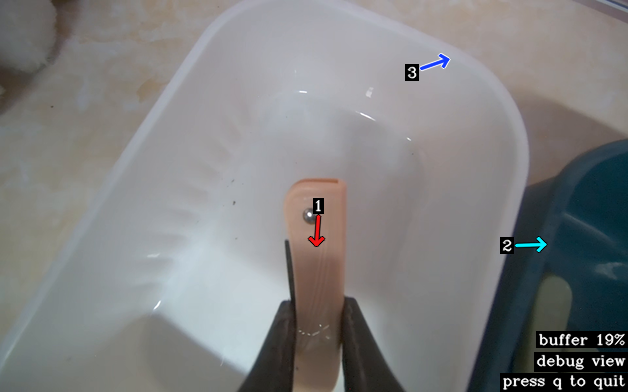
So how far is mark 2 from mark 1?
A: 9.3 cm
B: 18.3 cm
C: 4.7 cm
A
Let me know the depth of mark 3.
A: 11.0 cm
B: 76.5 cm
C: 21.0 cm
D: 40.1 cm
A
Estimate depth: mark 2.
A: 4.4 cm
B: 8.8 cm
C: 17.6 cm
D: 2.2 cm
B
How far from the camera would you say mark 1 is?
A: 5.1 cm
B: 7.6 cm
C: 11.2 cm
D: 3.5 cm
B
